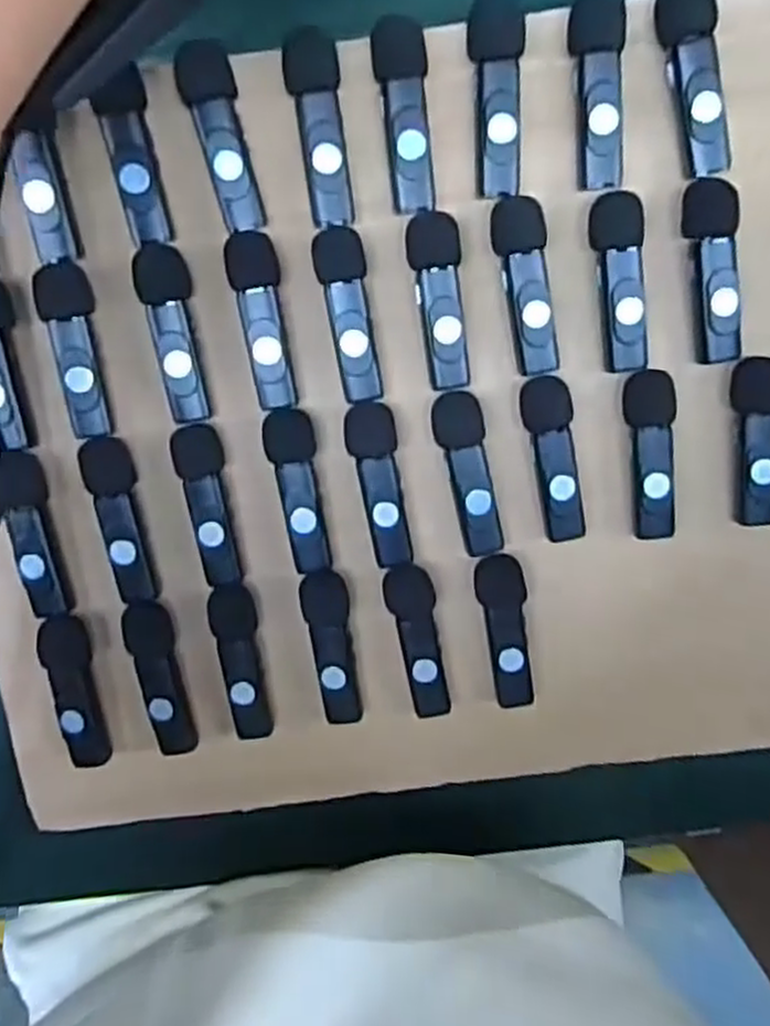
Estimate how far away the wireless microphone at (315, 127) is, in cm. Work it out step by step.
Edges: (306, 28), (332, 225)
Physical span parallel to the image plane ≈ 7.2 cm
Span in pixels = √((332 − 306)² + (225 − 28)²) = 199 px
Focal length ≈ 810 px
Depth = focal length × physical span ÷ span in pixels = 810 × 7.2 ÷ 199 = 29.3 cm
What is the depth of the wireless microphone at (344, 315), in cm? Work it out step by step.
Edges: (331, 226), (369, 400)
Physical span parallel to the image plane ≈ 6.7 cm
Span in pixels = √((369 − 331)² + (400 − 226)²) = 178 px
Depth = focal length × physical span ÷ span in pixels = 810 × 6.7 ÷ 178 = 30.5 cm
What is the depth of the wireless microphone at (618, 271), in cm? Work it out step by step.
Edges: (615, 191), (620, 372)
Physical span parallel to the image plane ≈ 6.8 cm
Span in pixels = √((620 − 615)² + (372 − 191)²) = 181 px
Depth = focal length × physical span ÷ span in pixels = 810 × 6.8 ÷ 181 = 30.4 cm
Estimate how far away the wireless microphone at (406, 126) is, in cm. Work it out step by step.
Edges: (392, 16), (415, 214)
Physical span parallel to the image plane ≈ 7.2 cm
Span in pixels = √((415 − 392)² + (214 − 16)²) = 199 px
Depth = focal length × physical span ÷ span in pixels = 810 × 7.2 ÷ 199 = 29.3 cm
